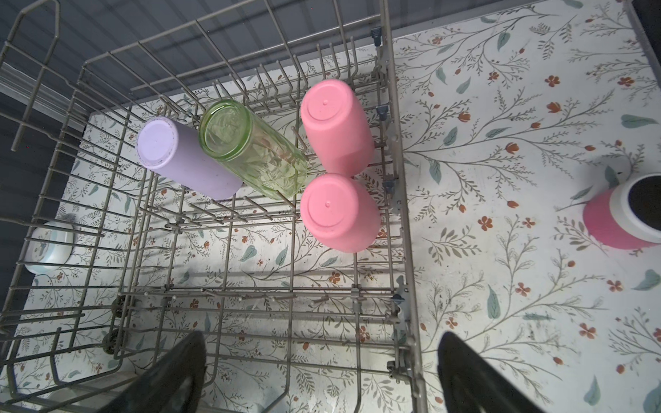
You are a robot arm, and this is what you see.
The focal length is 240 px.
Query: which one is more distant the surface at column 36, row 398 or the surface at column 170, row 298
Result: The surface at column 170, row 298.
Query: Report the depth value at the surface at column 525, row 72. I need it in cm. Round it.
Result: Around 36 cm.
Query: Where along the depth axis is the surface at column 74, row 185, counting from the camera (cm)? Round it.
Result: Around 59 cm.
